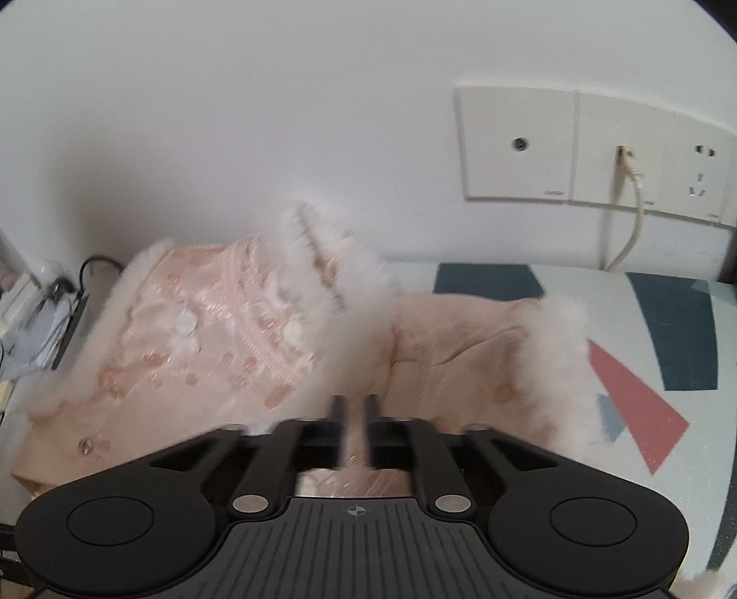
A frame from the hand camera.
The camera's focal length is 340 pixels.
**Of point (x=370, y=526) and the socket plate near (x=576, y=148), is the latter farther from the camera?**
Yes

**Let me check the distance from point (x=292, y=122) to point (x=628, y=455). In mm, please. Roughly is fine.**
336 millimetres

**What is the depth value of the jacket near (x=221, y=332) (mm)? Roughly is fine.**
263 millimetres

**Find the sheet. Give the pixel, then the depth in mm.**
(x=645, y=369), 177 millimetres

